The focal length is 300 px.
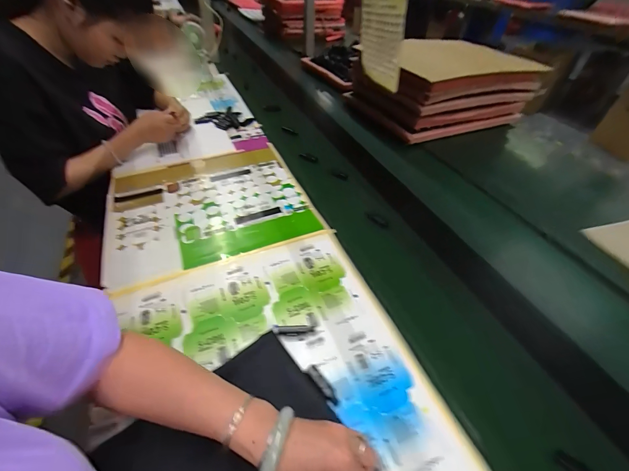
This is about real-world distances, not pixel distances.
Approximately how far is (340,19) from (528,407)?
78.06 inches

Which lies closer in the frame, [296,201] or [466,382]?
[466,382]

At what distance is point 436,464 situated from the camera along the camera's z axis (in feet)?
1.09

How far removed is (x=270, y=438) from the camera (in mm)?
288

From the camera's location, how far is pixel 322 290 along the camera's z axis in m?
0.49

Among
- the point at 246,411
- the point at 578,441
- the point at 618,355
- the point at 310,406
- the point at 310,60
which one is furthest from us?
the point at 310,60

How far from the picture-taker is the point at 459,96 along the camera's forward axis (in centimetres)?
83.3

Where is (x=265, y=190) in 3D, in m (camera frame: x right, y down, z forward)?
(-0.111, -0.103, 0.679)

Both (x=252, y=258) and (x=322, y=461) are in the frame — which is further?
(x=252, y=258)

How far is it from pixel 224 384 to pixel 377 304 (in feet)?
0.88

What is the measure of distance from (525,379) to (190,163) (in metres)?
0.81

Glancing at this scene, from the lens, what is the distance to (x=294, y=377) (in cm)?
38.7

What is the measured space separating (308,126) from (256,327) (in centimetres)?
70.8

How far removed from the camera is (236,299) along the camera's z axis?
482mm

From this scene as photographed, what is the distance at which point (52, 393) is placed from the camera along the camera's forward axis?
0.25 m

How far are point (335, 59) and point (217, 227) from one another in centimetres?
99.0

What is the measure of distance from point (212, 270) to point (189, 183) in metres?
0.27

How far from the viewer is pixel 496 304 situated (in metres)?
0.55

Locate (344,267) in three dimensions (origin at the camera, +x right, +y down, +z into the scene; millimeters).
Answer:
(53, 57, 528)

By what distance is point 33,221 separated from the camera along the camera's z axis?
5.851 ft

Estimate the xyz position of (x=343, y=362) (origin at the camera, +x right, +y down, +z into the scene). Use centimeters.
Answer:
(4.0, 17.5, 41.3)

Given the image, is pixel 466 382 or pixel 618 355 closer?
pixel 466 382

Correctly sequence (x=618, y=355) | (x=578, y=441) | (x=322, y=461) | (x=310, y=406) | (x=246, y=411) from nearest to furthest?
(x=322, y=461) < (x=246, y=411) < (x=310, y=406) < (x=578, y=441) < (x=618, y=355)
